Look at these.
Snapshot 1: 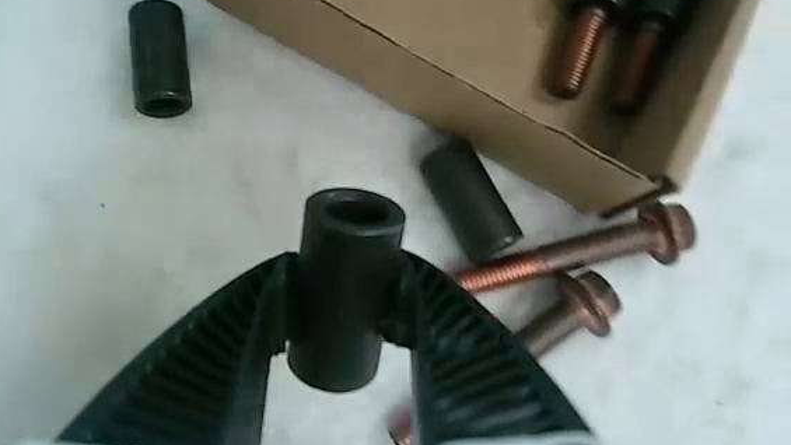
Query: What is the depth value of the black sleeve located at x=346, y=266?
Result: Its depth is about 0.11 m.
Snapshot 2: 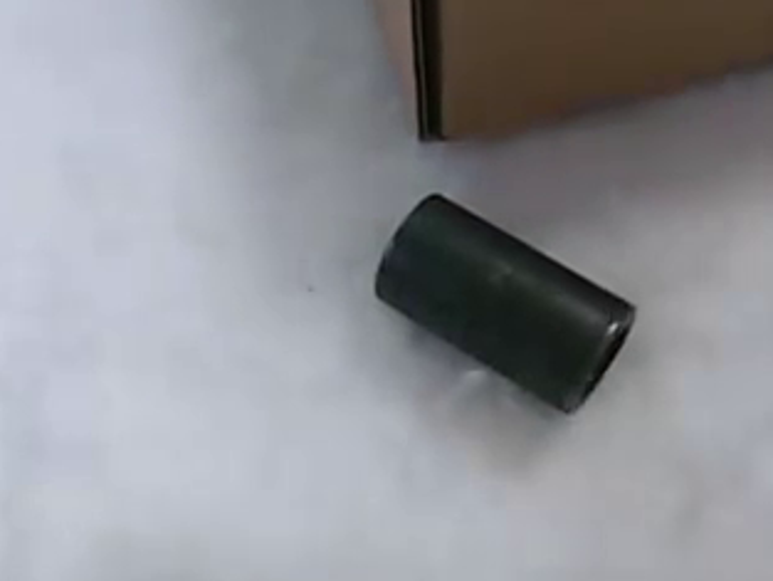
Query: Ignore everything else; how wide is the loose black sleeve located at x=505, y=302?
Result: About 0.02 m.
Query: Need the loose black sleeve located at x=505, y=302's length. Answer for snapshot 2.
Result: Somewhere around 0.04 m.
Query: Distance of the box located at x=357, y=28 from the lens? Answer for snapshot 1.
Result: Its depth is about 0.18 m.
